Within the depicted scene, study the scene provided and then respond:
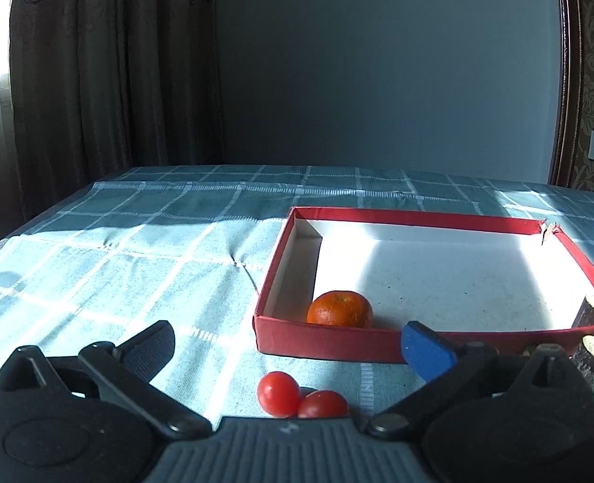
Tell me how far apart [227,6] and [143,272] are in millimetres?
1243

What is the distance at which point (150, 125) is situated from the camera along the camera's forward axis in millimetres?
958

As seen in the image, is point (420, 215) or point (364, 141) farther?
point (364, 141)

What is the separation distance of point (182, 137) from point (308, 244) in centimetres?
99.0

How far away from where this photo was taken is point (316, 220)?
0.383 meters

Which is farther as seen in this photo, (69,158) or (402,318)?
(69,158)

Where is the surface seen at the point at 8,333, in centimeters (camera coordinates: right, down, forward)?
(-25.5, 8.2, 21.9)

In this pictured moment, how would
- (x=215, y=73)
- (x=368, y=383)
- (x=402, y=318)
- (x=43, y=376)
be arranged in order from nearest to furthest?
(x=43, y=376) → (x=368, y=383) → (x=402, y=318) → (x=215, y=73)

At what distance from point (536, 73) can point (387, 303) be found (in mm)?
1069

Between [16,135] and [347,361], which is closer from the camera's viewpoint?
[347,361]

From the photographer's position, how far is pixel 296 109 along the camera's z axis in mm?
1206

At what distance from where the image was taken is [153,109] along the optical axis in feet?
3.101

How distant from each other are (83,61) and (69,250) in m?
0.647

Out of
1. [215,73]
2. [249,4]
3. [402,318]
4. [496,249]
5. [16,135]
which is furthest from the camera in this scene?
[215,73]

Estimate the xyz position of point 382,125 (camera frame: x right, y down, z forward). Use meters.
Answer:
(0.295, -0.397, 1.121)

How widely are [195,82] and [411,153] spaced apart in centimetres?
83.1

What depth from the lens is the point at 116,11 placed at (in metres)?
0.735

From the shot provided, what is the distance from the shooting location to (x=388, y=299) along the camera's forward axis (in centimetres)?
28.3

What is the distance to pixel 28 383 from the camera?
70mm

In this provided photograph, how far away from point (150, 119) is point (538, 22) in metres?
1.300

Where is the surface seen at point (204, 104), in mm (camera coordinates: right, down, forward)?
(-363, -543, 1258)

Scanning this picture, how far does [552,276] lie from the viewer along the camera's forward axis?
30.0 cm

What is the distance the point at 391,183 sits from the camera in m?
0.571
